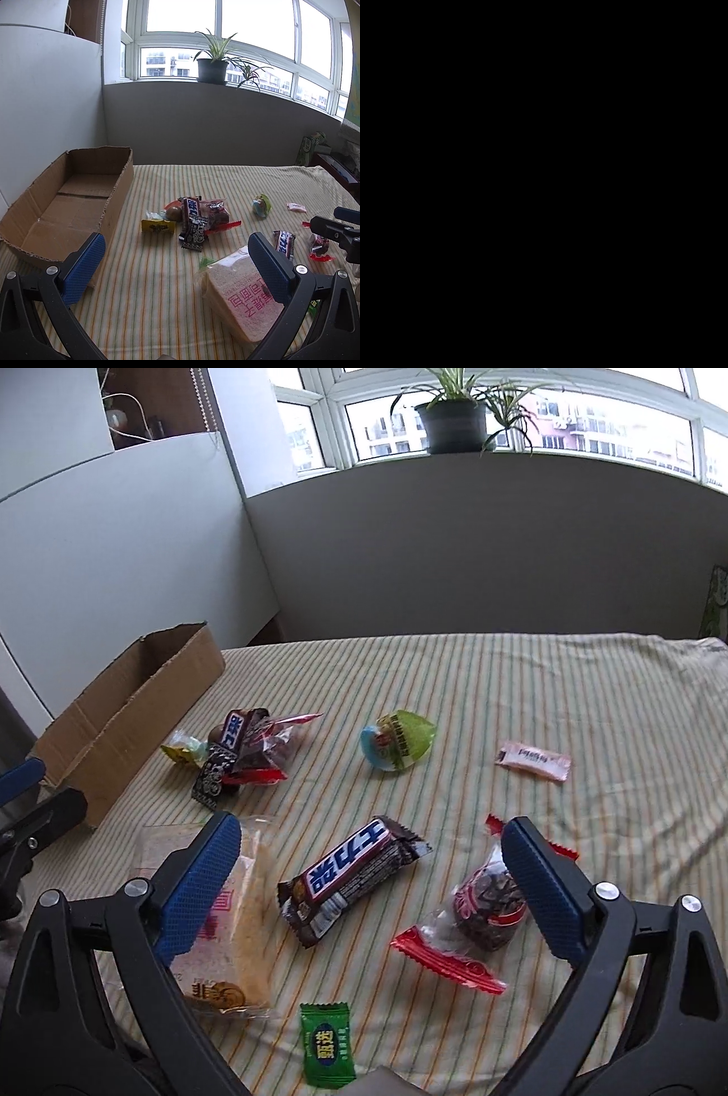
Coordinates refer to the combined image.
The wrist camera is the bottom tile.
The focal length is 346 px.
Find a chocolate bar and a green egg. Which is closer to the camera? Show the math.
Chocolate bar: at (350, 878), depth ~ 15.9 cm
Green egg: at (397, 739), depth ~ 22.8 cm
Compare the depths: 15.9 < 22.8
Closer to the camera: chocolate bar
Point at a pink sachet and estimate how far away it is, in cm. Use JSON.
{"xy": [534, 760], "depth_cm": 20.3}
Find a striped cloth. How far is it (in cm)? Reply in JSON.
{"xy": [617, 715], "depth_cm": 21.2}
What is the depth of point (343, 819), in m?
0.210
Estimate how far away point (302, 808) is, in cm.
22.3
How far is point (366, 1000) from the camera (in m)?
0.124
